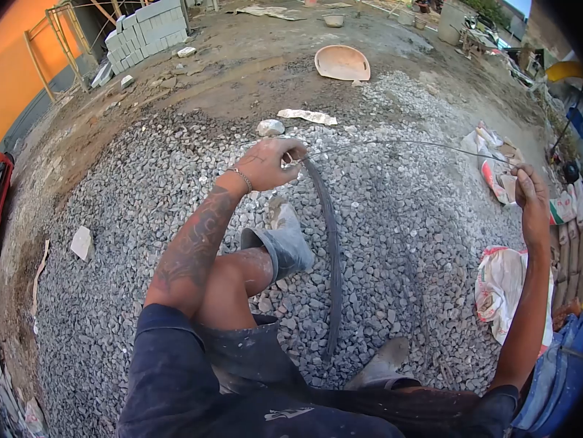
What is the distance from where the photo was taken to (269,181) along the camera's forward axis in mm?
328

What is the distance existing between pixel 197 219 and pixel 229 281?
108 mm

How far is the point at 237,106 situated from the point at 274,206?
0.870 meters

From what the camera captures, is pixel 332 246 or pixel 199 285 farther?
pixel 332 246

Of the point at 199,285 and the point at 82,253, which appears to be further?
the point at 82,253

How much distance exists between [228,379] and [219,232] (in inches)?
9.89

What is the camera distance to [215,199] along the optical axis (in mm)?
293

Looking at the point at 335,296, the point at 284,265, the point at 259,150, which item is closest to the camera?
the point at 259,150

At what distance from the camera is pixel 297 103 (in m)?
1.207

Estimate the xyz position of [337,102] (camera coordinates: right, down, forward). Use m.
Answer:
(0.288, -0.706, 1.212)

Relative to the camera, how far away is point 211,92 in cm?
130.6

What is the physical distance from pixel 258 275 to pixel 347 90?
131.7cm

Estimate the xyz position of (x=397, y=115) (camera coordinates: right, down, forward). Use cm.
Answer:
(65.4, -63.1, 115.8)

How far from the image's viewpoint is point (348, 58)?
1306 millimetres

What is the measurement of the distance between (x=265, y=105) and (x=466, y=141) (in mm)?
1221

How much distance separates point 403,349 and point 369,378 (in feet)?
0.548

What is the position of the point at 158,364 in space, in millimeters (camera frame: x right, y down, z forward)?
(-131, 146, 160)

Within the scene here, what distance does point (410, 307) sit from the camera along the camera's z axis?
0.642 meters

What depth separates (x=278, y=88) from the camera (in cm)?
127.9

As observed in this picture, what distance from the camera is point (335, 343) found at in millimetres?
575

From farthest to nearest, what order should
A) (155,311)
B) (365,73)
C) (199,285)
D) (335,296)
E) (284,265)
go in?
(365,73)
(335,296)
(284,265)
(199,285)
(155,311)

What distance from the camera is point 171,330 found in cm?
20.6

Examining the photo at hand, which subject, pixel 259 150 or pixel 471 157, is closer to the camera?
pixel 259 150
